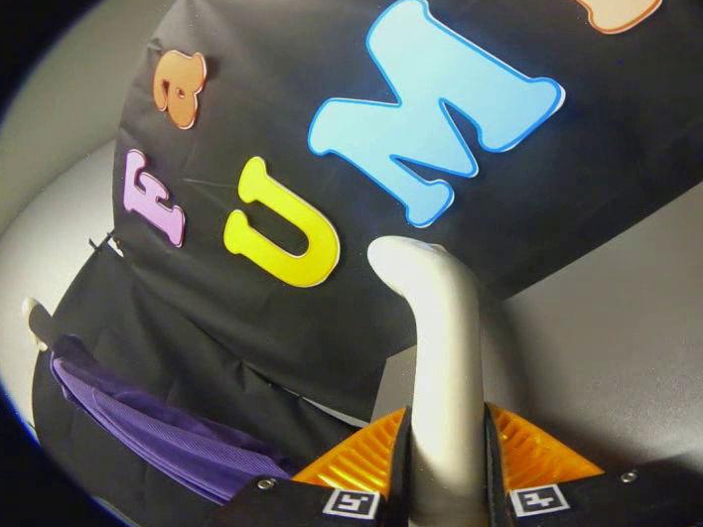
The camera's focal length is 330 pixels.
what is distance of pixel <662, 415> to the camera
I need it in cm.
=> Depth: 7.1cm.
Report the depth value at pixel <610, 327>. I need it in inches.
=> It's 4.8in away.
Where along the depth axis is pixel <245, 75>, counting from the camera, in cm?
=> Roughly 51.4cm.
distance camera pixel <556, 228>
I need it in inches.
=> Somewhere near 16.7in.
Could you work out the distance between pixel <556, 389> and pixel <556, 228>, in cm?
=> About 38.3cm apart.
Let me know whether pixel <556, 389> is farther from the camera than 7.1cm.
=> yes
